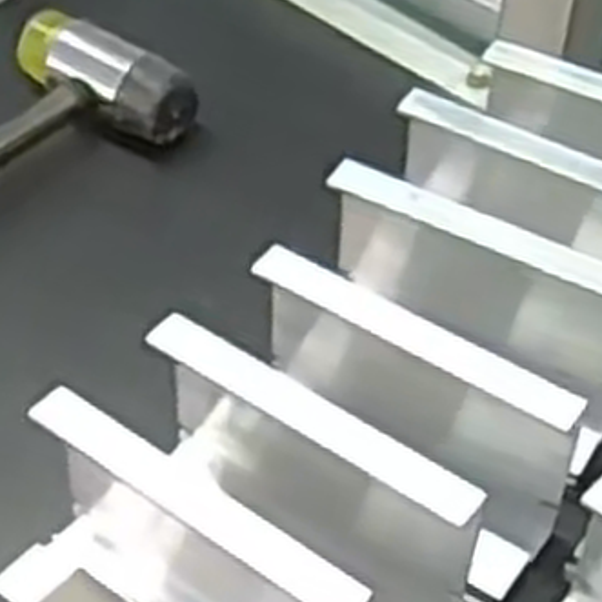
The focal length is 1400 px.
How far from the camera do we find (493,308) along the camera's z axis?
0.592 meters

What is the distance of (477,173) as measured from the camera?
64.1cm

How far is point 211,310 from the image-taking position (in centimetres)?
59.4

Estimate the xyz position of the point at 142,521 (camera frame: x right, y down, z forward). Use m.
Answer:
(-0.058, 0.080, 0.508)

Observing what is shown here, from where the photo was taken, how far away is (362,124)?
67.1 centimetres

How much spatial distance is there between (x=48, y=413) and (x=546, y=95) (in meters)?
0.307

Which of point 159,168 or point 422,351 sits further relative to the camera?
point 159,168

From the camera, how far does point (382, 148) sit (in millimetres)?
664

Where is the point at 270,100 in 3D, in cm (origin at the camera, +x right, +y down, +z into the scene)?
(-1.5, -9.6, 68.3)

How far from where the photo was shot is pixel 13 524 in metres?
0.516

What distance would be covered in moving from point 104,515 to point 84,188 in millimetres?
191

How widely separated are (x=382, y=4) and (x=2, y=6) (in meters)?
0.200

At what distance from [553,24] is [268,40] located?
162 mm

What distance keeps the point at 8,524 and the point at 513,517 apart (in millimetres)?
188

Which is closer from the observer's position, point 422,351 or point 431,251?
point 422,351

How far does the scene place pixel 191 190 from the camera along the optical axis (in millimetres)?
647

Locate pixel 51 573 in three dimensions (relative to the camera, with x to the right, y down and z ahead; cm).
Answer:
(-8.8, 9.6, 49.2)

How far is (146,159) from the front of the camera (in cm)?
66.1

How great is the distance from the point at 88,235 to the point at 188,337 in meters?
0.163

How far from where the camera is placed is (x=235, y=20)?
28.85 inches
